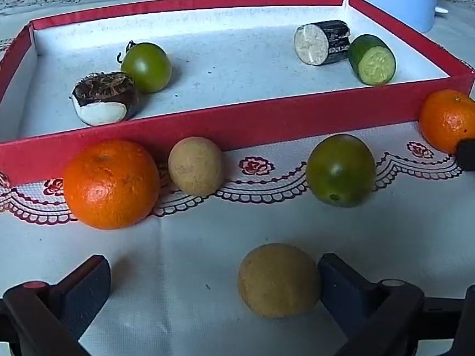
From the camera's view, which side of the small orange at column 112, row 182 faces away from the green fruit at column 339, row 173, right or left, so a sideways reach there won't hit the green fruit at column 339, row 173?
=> left
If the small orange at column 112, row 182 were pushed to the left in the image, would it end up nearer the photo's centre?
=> no
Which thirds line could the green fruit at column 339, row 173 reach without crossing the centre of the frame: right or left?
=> right
